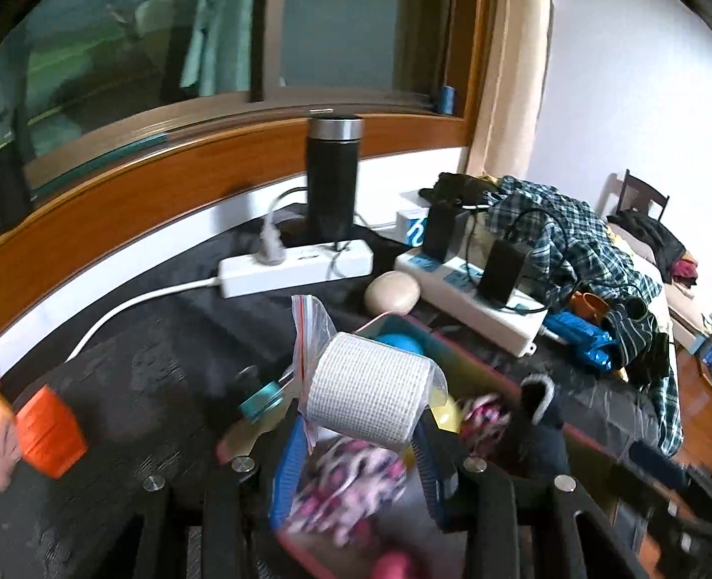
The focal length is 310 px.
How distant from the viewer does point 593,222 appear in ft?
2.25

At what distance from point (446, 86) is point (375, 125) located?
20.11 inches

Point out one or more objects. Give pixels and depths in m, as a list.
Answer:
- zip bag (370, 400): 0.096 m

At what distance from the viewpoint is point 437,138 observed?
2.851 ft

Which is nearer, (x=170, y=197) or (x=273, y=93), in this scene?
(x=170, y=197)

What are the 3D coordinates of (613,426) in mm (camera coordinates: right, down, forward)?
(275, 135, 216)

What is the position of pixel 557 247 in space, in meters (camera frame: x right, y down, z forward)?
(0.322, -0.076, 0.415)

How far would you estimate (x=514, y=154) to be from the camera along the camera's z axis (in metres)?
0.98

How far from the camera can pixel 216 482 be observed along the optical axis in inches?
2.37

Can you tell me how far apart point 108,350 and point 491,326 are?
42.7 centimetres

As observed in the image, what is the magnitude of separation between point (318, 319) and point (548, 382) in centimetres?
14.6

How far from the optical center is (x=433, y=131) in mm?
836

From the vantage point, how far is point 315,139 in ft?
1.08

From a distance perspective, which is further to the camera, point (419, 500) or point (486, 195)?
point (486, 195)

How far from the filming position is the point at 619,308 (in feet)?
0.95

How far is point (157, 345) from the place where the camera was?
275 millimetres

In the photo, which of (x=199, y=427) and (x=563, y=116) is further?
(x=563, y=116)

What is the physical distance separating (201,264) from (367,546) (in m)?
0.40
